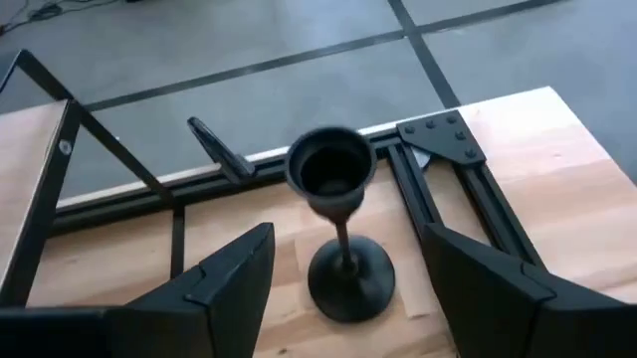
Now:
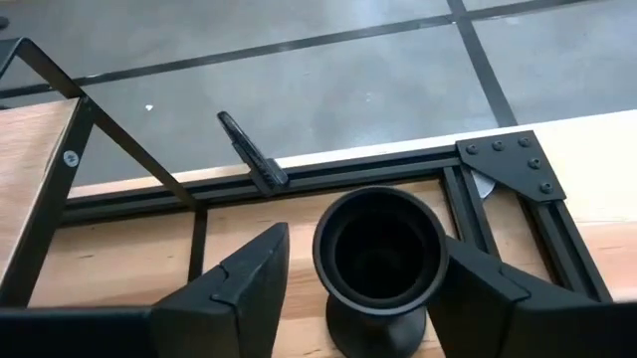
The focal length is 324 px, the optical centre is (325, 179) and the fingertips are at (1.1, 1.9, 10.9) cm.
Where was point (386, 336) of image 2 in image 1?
[358, 287]
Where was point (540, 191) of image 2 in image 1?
[466, 156]
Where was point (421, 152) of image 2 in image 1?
[369, 136]
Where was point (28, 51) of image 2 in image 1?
[27, 60]
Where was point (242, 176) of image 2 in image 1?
[214, 172]
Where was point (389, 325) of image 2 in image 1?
[359, 277]
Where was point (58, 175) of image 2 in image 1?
[56, 160]
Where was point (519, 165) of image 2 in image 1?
[447, 138]
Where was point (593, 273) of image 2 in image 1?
[516, 225]
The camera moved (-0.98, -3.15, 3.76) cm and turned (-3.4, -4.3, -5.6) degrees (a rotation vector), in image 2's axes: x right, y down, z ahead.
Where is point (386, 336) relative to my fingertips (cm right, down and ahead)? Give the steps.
In image 1: (358, 287)
Lens distortion: small
With the camera's turn undone = (358, 287) rotated by (3.4, 4.3, 5.6) degrees = (372, 271)
Shift in y = 271 - 336 = -65 px
Pixels from centre = 271 - 179 = 92 px
Depth = (focal length * move down - pixels from centre * move ahead) / shift = (324 * (-3.15) - 92 * 3.76) / (-65) = (-1020.6 - 345.92) / (-65) = -1366.52 / (-65) = 21.0 cm
Right of the camera = (x - centre x) * depth / focal length = (386 - 325) * 21.0 / 324 = 4.0 cm
Down from the camera = (y - centre y) * depth / focal length = (336 - 179) * 21.0 / 324 = 10.2 cm
From the fingertips = (right, down, depth) - fingertips = (4.0, 10.2, 21.0) - (1.1, 1.9, 10.9) = (2.9, 8.3, 10.1) cm
Between the fingers? no
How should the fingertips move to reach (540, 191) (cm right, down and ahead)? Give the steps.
In image 1: (466, 156)
Lens distortion: small
With the camera's turn undone = (466, 156) rotated by (3.4, 4.3, 5.6) degrees = (499, 151)
Shift in x = 499 - 540 = -41 px
Pixels from centre = 499 - 325 = 174 px
Depth = (focal length * move right - pixels from centre * move ahead) / shift = (324 * (-0.98) - 174 * 3.76) / (-41) = (-317.52 - 654.24) / (-41) = -971.76 / (-41) = 23.7 cm
Right of the camera: about 15.9 cm
Down from the camera: about 0.9 cm
From the fingertips = (right, down, depth) - fingertips = (15.9, 0.9, 23.7) - (1.1, 1.9, 10.9) = (14.8, -1.0, 12.8) cm
Between the fingers? no
